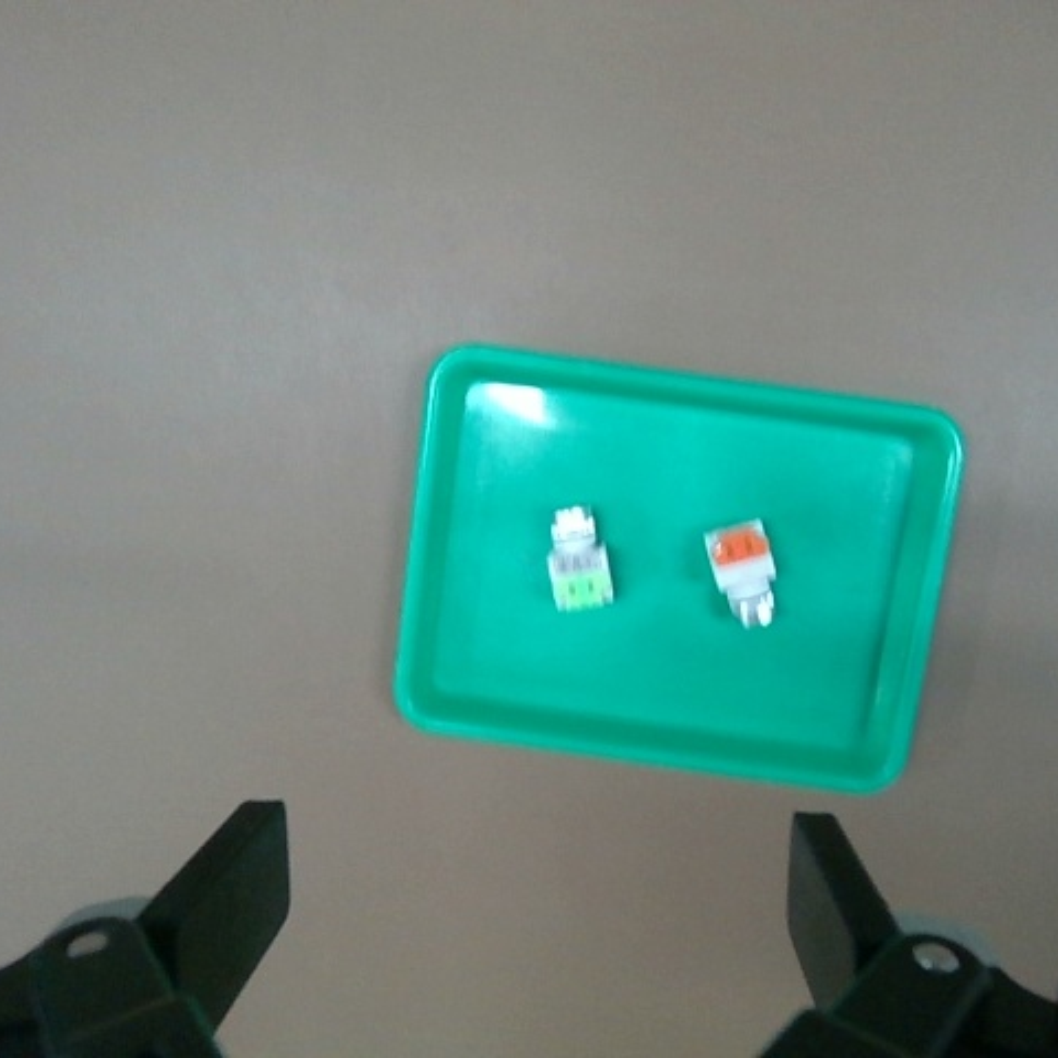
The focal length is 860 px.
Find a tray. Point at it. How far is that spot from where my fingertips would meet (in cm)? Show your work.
Where the fingertips would meet: at (539, 861), depth ≈ 16.4 cm
Tray: at (653, 677), depth ≈ 57.8 cm
Ahead = object depth − fingertip depth = 57.8 − 16.4 = 41.4 cm
Right of the fingertips ≈ 5.1 cm
Down from the fingertips ≈ 3.2 cm
Straight-line distance = √(ahead² + right² + down²) = √(41.4² + 5.1² + 3.2²) = 41.8 cm
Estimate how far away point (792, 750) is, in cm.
57.4
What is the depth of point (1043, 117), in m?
0.523
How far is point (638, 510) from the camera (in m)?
0.563
